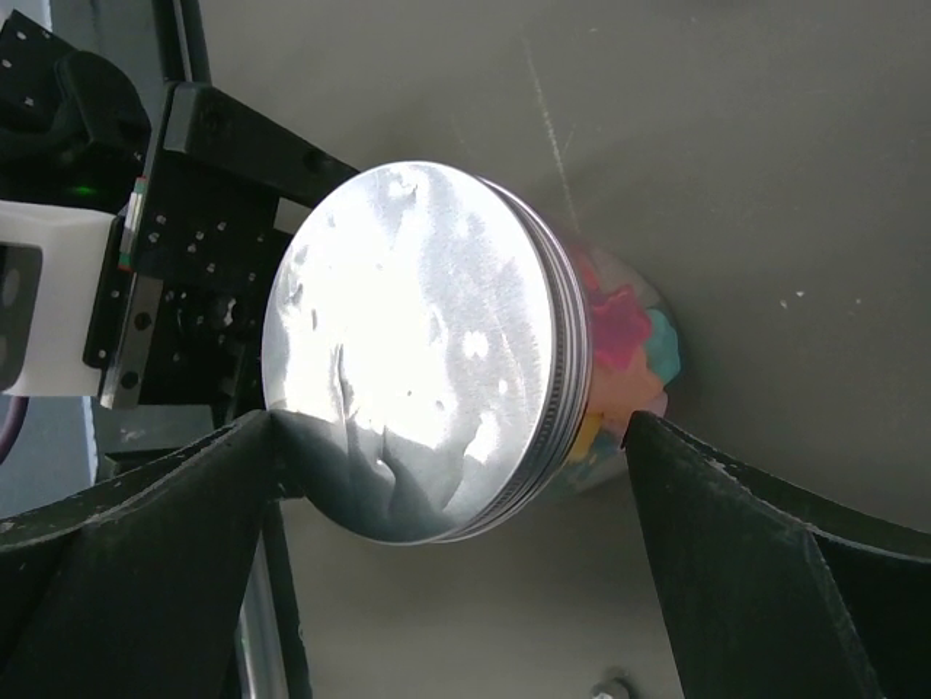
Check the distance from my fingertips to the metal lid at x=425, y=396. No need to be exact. My estimate: 3 cm.
